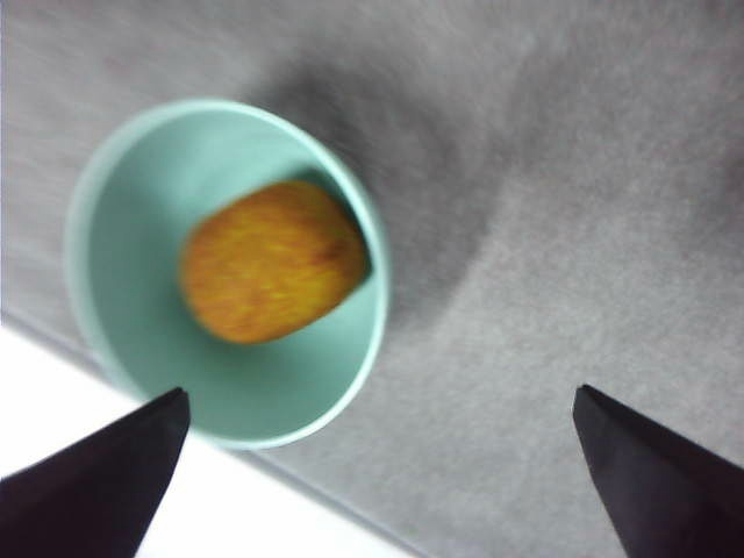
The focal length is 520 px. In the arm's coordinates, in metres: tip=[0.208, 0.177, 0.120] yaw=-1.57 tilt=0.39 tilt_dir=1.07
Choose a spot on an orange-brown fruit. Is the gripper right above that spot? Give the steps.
Orange-brown fruit: at (277, 258)
Where the gripper would land: (462, 310)
Offset right in the picture ~ -0.059 m
Offset up in the picture ~ 0.024 m
Picture right, in the arm's axes = (cos(yaw), sin(yaw)) = (cos(-1.57), sin(-1.57)) = (0.001, -1.000)
Picture up, in the arm's axes = (-sin(yaw), cos(yaw)) = (1.000, 0.001)
Move = offset right * picture right + offset up * picture up = -0.059 * (0.001, -1.000) + 0.024 * (1.000, 0.001) = (0.024, 0.059) m
New position = tip + move = (0.208, 0.177) + (0.024, 0.059) = (0.232, 0.236) m
Distance to move = sqrt(0.024**2 + 0.059**2) = 0.064 m
Lined up (within 0.02 m)? 0.064 >= 0.02, so no
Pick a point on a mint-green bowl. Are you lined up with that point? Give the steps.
Mint-green bowl: at (187, 157)
Where the gripper would land: (462, 310)
Offset right in the picture ~ -0.101 m
Offset up in the picture ~ 0.058 m
Picture right, in the arm's axes = (cos(yaw), sin(yaw)) = (cos(-1.57), sin(-1.57)) = (0.001, -1.000)
Picture up, in the arm's axes = (-sin(yaw), cos(yaw)) = (1.000, 0.001)
Move = offset right * picture right + offset up * picture up = -0.101 * (0.001, -1.000) + 0.058 * (1.000, 0.001) = (0.058, 0.101) m
New position = tip + move = (0.208, 0.177) + (0.058, 0.101) = (0.266, 0.278) m
Distance to move = sqrt(0.058**2 + 0.101**2) = 0.116 m
Lined up (within 0.02 m)? 0.116 >= 0.02, so no
